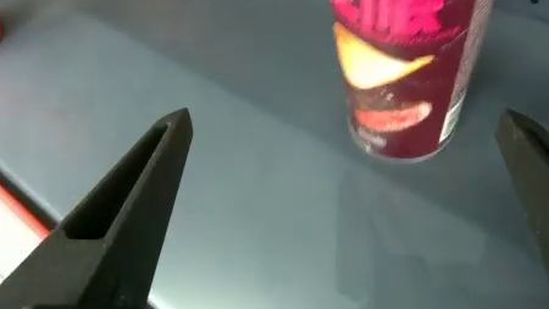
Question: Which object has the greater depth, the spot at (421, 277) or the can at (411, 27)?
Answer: The spot at (421, 277).

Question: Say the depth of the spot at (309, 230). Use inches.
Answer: 9.2 inches.

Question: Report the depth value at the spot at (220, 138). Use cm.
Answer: 27.4 centimetres.

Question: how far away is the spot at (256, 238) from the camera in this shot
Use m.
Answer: 0.238 metres.

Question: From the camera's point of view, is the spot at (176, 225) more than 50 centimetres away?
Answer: No.

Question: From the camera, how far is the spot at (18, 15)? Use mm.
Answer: 385 millimetres.

